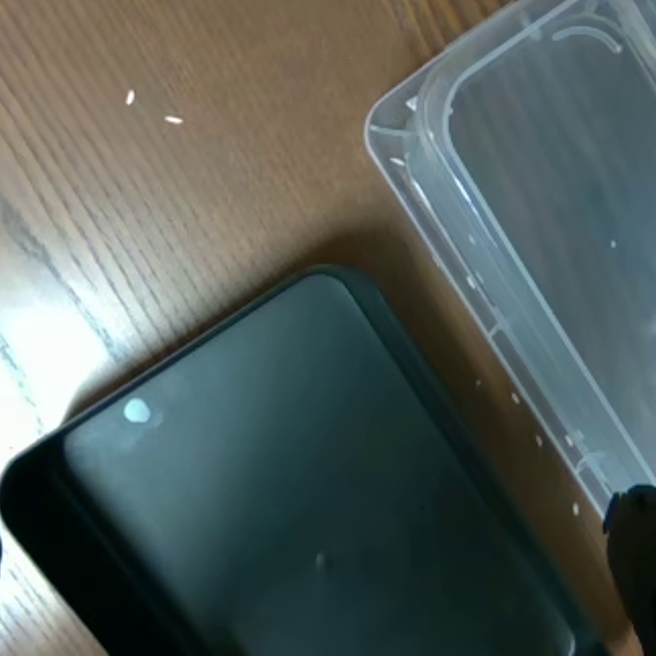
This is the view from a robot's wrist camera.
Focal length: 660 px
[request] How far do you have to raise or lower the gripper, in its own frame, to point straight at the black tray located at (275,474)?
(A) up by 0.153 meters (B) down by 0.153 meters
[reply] (B) down by 0.153 meters
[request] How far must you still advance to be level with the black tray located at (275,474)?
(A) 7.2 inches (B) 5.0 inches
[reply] (A) 7.2 inches
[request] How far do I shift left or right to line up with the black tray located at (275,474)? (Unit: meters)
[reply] Left by 0.011 meters
